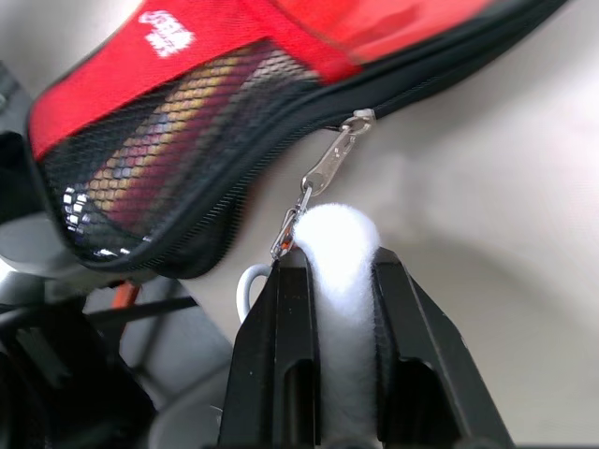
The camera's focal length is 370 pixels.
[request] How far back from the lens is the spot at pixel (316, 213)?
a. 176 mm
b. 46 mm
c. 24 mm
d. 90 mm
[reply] d. 90 mm
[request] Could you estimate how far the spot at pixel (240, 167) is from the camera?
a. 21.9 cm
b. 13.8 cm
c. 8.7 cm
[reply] b. 13.8 cm
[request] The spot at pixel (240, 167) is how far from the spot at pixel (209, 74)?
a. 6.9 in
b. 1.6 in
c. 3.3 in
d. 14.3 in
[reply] b. 1.6 in
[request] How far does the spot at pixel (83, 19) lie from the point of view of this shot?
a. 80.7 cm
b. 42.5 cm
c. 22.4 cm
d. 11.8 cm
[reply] c. 22.4 cm
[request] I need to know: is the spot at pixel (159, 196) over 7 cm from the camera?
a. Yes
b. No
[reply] a. Yes
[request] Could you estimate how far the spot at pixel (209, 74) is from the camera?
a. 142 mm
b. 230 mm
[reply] a. 142 mm
